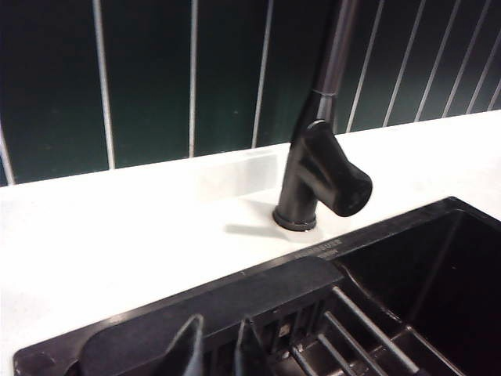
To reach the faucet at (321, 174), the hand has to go right.
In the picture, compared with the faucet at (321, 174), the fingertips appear lower.
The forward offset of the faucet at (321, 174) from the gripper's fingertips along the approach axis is 20.9 cm.
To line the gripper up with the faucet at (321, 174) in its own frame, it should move 6.2 cm to the right and 5.8 cm down.
